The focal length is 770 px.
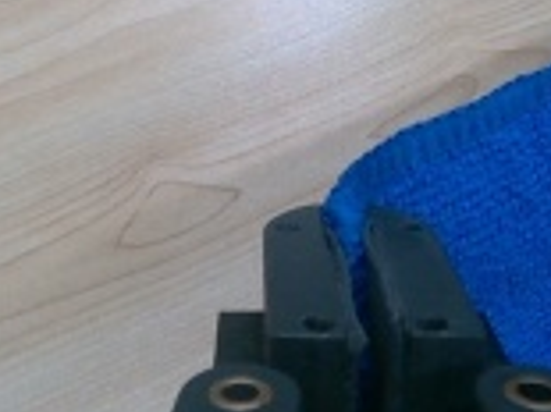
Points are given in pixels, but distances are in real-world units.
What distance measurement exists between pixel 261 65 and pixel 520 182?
0.258 feet

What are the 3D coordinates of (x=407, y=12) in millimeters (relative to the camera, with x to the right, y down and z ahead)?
(38, -55, 223)

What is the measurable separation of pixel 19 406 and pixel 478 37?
0.154m

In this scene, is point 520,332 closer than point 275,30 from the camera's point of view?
Yes

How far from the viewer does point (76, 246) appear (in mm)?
174

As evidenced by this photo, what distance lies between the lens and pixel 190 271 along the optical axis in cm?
17.2

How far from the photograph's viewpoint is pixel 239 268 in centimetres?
17.4

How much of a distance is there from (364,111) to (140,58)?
0.202ft

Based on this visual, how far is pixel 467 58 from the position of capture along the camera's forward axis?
214mm

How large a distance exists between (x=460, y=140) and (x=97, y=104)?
9.3 centimetres

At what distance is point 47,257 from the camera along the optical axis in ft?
0.566

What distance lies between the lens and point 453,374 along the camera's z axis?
0.257ft

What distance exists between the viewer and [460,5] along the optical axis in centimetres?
22.6

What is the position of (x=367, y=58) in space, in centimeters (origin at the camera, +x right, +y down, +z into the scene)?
(2.5, -4.0, 21.2)

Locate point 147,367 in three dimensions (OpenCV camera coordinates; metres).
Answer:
(-0.027, 0.034, 0.159)

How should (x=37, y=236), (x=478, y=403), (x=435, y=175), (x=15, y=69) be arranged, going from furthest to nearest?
(x=15, y=69) → (x=37, y=236) → (x=435, y=175) → (x=478, y=403)

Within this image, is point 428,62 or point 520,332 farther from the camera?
point 428,62

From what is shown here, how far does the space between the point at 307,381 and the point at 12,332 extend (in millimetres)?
101

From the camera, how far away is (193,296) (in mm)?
169

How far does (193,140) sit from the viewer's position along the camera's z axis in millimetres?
193

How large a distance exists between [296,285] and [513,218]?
0.281 ft

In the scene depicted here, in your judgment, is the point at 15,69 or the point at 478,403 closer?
the point at 478,403

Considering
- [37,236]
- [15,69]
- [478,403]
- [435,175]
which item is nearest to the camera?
[478,403]
